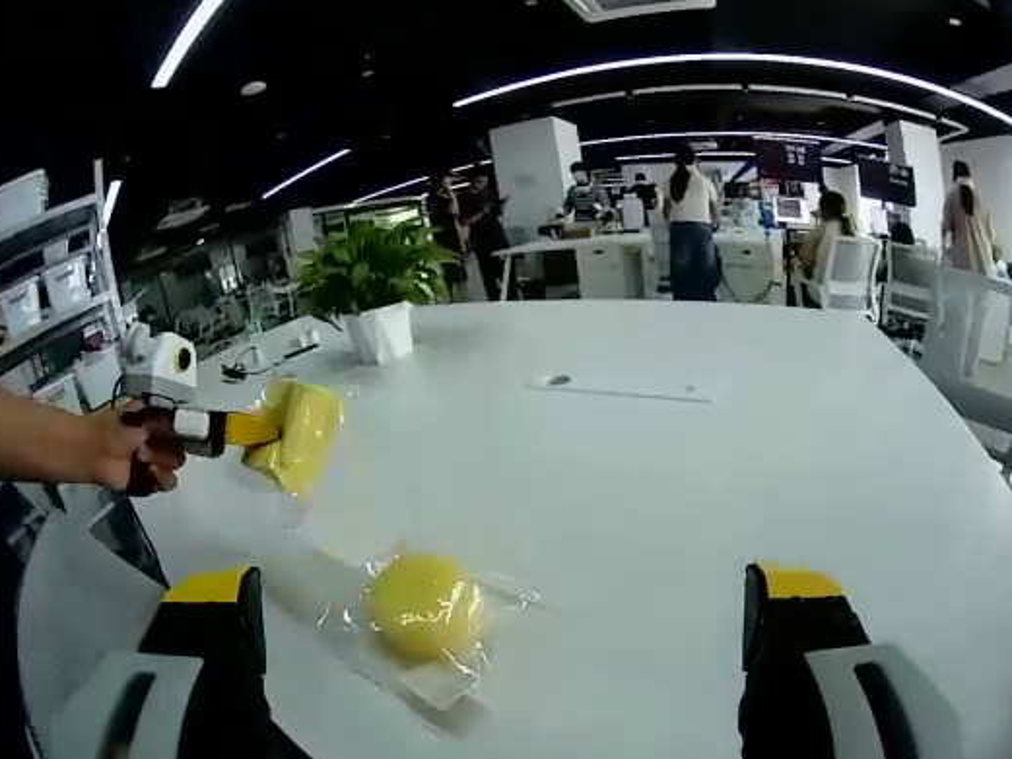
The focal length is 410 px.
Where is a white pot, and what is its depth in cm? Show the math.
Pixel: (379, 329)
Endpoints: (351, 343), (410, 329)
Size in pixels = sqrt((410 - 351)^2 + (343 - 329)^2) = 61 px
True size: about 14.1 cm
Distance = focal length * true size / size in pixels = 410 * 14.1 / 61 = 94.8 cm
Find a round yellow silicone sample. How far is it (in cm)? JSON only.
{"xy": [426, 606], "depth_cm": 24.6}
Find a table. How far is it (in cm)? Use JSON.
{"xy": [694, 497], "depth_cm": 36.5}
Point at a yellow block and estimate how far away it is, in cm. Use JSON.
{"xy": [303, 433], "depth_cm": 28.6}
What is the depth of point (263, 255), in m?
5.38
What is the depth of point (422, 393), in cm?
72.8
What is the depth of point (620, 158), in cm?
547.0
